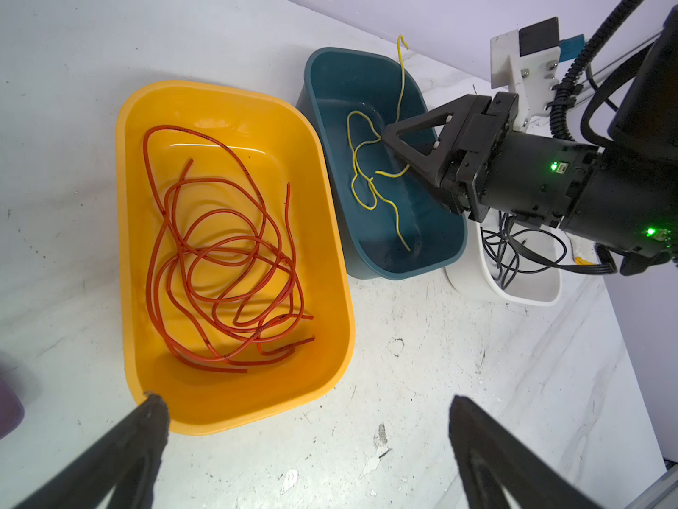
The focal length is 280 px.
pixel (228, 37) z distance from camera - 0.324 meters
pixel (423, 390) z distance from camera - 0.343 meters
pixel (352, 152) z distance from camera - 0.373 meters
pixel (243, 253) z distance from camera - 0.267 meters
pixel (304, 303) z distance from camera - 0.289 meters
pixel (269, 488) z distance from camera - 0.240 meters
